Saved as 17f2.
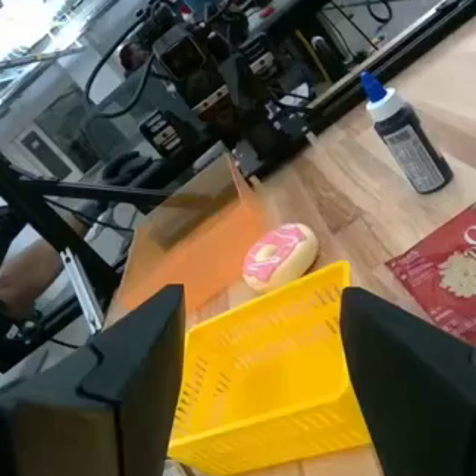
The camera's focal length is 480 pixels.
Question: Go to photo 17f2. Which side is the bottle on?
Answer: Right.

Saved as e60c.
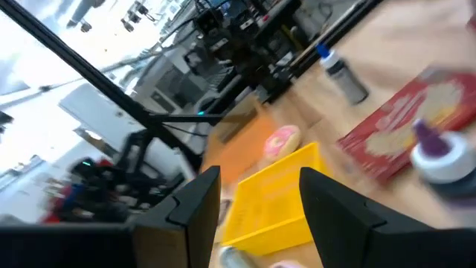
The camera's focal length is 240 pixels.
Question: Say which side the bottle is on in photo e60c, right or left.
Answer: Right.

